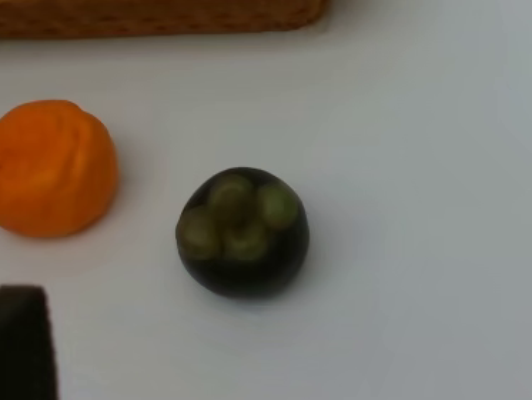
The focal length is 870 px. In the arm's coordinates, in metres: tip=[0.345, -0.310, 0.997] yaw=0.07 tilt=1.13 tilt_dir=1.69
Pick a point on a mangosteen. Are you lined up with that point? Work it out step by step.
Mangosteen: pixel (244, 233)
Spot straight below the gripper: below the image
Error right in the image ≈ -0.063 m
Error up in the image ≈ 0.156 m
Image right, in the arm's axes = (cos(yaw), sin(yaw)) = (cos(0.07), sin(0.07)) = (0.998, 0.070)
Image up, in the arm's axes = (-sin(yaw), cos(yaw)) = (-0.070, 0.998)
Move = error right × image right + error up × image up = -0.063 × (0.998, 0.070) + 0.156 × (-0.070, 0.998) = (-0.074, 0.151) m
Target = tip + move = (0.345, -0.310) + (-0.074, 0.151) = (0.271, -0.159) m
Distance to move = √((-0.074)² + 0.151²) = 0.168 m
Lined up (within 0.02 m)? 0.168 ≥ 0.02, so no
